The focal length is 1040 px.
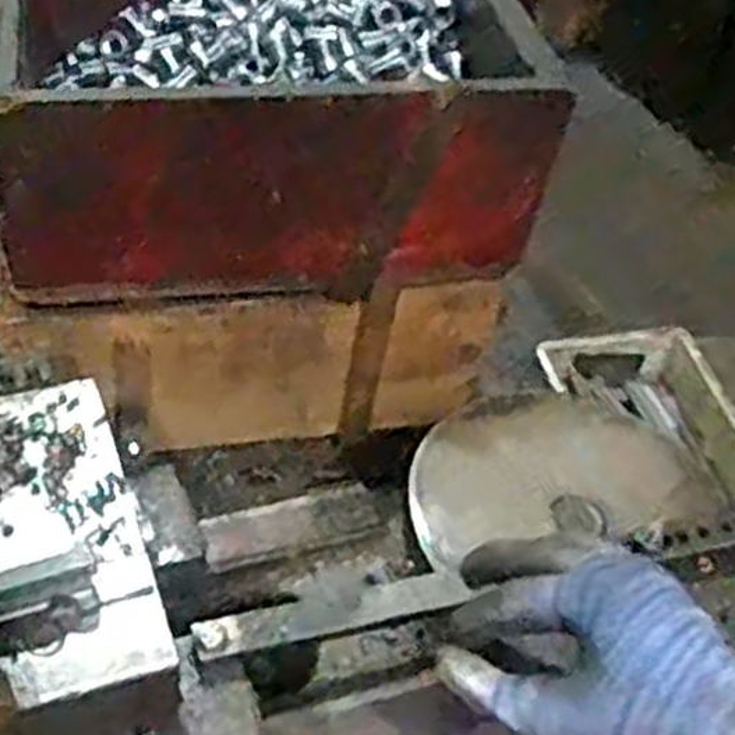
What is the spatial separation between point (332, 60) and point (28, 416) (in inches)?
12.70

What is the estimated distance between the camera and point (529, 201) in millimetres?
706

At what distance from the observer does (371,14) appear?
28.64 inches

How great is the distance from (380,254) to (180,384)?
0.168 m

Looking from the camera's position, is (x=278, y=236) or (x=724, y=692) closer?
(x=724, y=692)

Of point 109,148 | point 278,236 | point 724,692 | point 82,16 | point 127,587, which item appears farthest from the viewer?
point 82,16

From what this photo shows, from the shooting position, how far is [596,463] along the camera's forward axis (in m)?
0.677

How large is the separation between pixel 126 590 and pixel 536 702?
19.0 centimetres

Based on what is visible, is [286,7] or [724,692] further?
[286,7]

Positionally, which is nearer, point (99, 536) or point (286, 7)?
point (99, 536)

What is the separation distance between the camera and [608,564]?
46.0cm

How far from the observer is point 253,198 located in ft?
2.074

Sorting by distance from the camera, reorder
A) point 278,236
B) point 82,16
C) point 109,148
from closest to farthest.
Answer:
point 109,148, point 278,236, point 82,16

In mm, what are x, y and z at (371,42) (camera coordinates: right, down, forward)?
(3, -227, 716)

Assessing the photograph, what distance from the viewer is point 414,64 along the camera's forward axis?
28.04 inches

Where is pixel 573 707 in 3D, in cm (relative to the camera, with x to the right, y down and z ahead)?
(7.5, 12.7, 43.3)

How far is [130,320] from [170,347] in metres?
0.037

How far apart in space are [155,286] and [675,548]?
339 millimetres

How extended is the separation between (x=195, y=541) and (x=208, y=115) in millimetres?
244

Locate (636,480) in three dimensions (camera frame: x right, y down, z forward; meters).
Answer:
(0.156, 0.064, 0.671)

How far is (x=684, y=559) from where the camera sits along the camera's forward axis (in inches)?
24.28

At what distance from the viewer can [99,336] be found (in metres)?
0.681

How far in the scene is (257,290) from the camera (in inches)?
27.13
